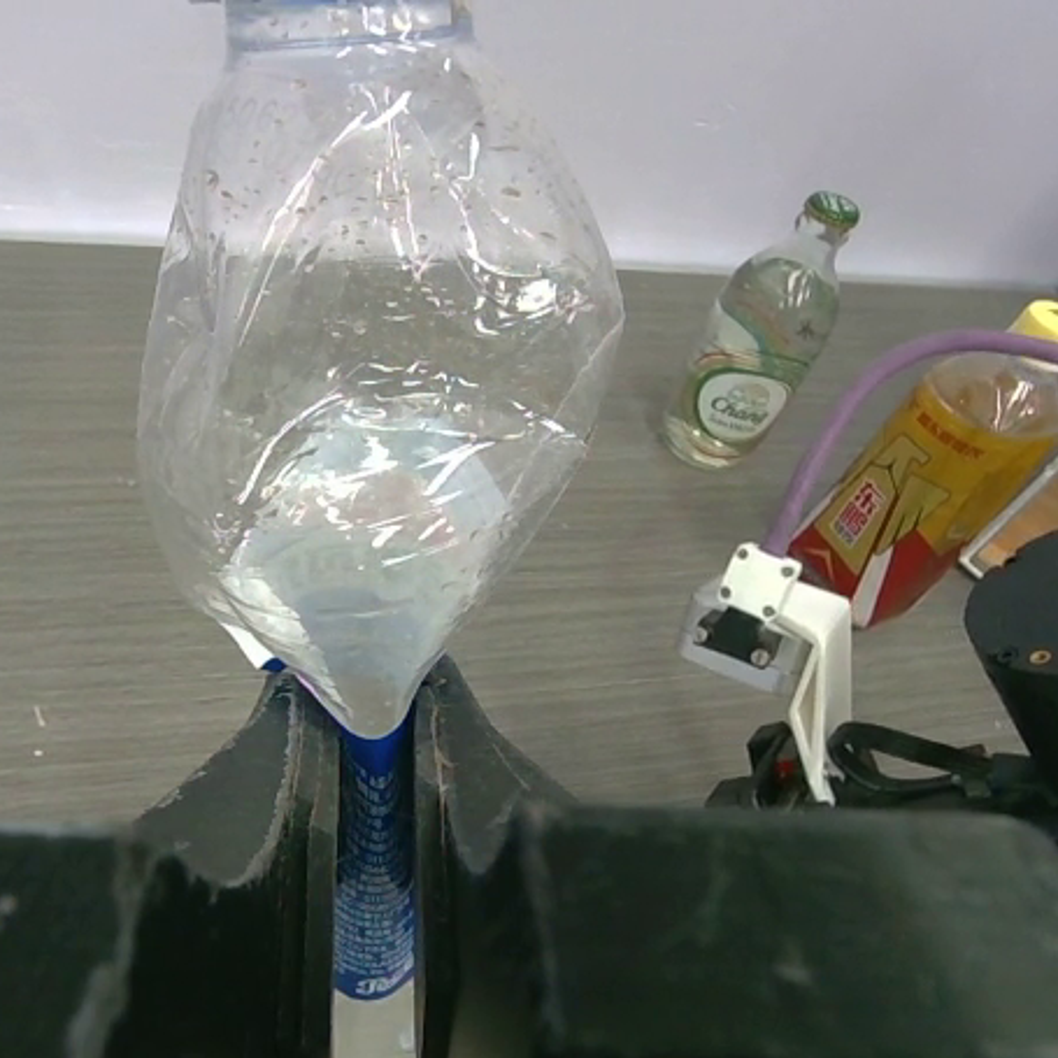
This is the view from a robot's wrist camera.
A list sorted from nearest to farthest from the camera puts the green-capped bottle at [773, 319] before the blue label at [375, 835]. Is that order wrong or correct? wrong
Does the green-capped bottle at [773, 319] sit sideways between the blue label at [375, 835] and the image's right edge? yes
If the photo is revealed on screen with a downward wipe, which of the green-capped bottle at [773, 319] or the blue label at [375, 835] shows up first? the green-capped bottle
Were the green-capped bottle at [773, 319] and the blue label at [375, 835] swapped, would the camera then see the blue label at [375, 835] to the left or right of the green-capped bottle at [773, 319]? right
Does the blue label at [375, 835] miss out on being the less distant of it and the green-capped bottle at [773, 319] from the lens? no
